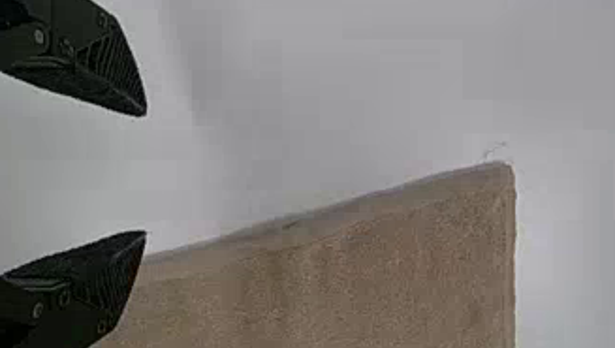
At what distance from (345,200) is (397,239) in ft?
0.172

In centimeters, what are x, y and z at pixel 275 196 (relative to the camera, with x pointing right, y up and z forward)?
(-2.2, -1.6, 28.1)

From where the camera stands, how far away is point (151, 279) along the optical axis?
0.278 meters

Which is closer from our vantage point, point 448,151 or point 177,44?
point 177,44

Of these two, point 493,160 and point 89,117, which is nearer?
point 89,117

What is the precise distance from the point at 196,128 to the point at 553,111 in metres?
0.252

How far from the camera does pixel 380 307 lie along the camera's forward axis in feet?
1.054

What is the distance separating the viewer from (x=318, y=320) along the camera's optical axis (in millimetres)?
308

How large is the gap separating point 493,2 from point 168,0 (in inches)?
7.91

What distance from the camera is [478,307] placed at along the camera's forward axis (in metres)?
0.346

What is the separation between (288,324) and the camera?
300 mm

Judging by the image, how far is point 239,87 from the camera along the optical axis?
0.254 m

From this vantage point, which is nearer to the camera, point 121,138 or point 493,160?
point 121,138

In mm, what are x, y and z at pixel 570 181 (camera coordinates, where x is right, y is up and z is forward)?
(204, -6, 323)

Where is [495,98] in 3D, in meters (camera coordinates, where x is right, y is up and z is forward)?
(0.130, 0.052, 0.287)

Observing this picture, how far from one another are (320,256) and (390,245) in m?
0.054

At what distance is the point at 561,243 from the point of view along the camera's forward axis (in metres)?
0.344

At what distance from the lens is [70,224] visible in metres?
0.258

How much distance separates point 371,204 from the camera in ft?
0.969

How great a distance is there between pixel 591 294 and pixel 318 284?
0.257 m
